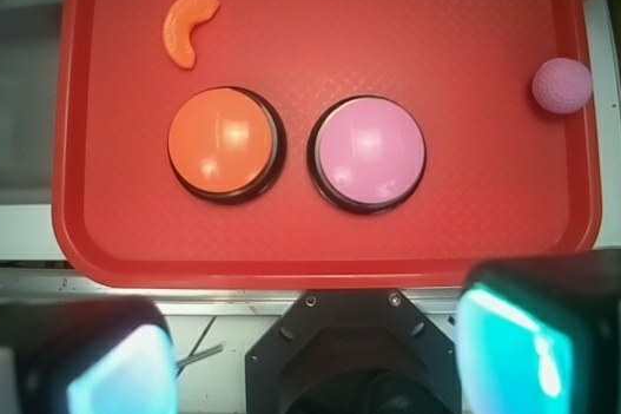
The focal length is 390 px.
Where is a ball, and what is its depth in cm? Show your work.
Position in the image: (562, 85)
Opposite edges: (532, 86), (592, 86)
Span in the image = 592 − 532 = 60 px
Physical span ≈ 4.4 cm
Depth = focal length × physical span / span in the image = 390 × 4.4 / 60 = 28.6 cm
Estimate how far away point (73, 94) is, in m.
0.310
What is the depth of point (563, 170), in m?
0.306
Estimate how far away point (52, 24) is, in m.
0.337
